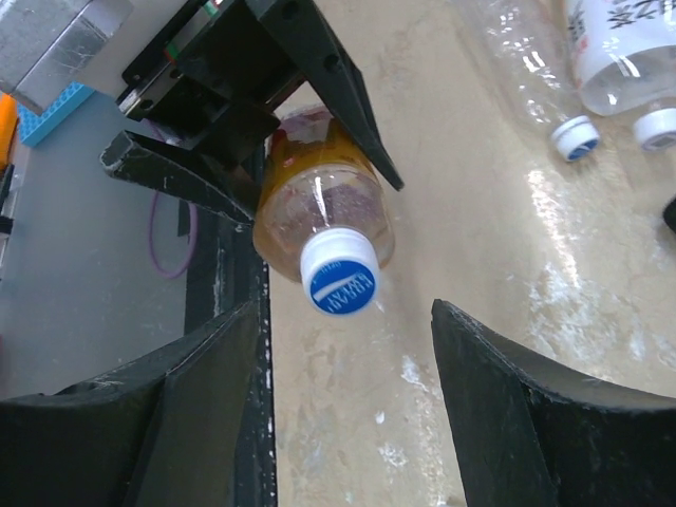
### Which is more close to camera, the surface at (x=448, y=29) or the blue-topped cap at pixel (x=338, y=276)?
The blue-topped cap at pixel (x=338, y=276).

### Say how far the surface at (x=274, y=400) is from the blue-topped cap at pixel (x=338, y=276).
291 millimeters.

### I'd like the distance from the camera to the surface at (x=158, y=120).
207 millimeters.

